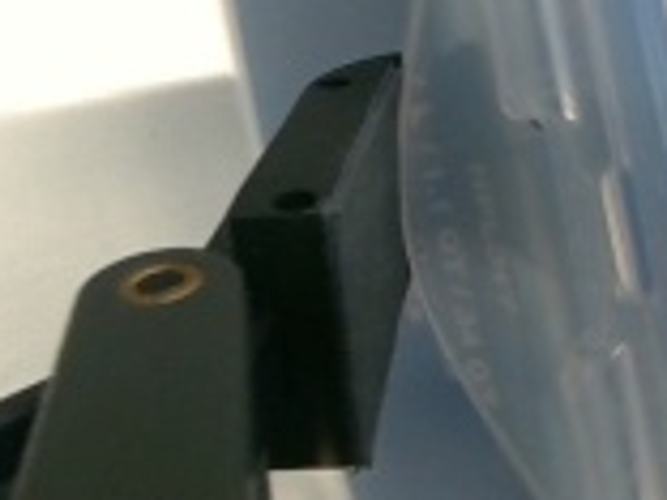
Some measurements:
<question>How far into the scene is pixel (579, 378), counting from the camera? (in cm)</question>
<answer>It's 11.7 cm away.</answer>
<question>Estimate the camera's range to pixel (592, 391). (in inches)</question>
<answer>4.6 in.</answer>
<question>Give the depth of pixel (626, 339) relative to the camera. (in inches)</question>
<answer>It's 4.3 in away.</answer>
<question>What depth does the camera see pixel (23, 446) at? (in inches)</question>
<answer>Roughly 3.2 in from the viewpoint.</answer>
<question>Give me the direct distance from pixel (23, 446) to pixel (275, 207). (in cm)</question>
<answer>About 2.6 cm.</answer>
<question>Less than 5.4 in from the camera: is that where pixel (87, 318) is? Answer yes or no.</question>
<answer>yes</answer>
